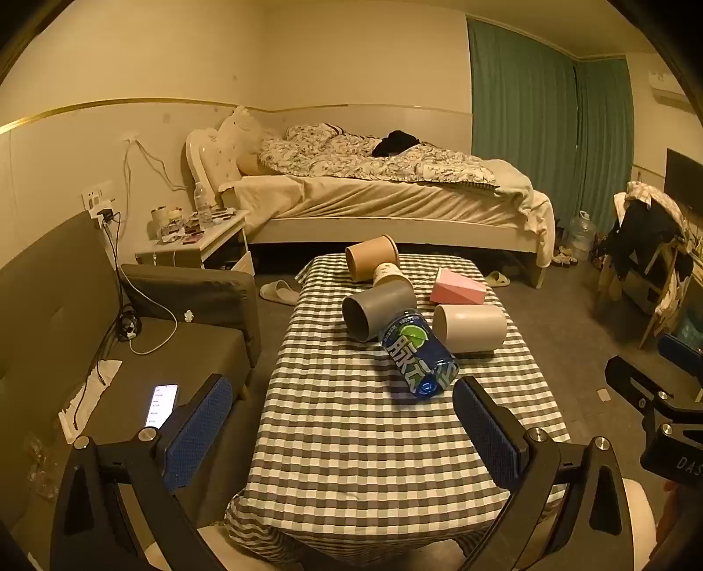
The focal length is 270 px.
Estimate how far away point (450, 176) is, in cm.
119.2
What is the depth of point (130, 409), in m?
0.478
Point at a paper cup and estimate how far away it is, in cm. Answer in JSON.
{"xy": [465, 328], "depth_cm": 33.6}
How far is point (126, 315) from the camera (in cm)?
70.5
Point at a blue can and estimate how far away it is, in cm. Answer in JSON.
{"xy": [428, 367], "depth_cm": 28.0}
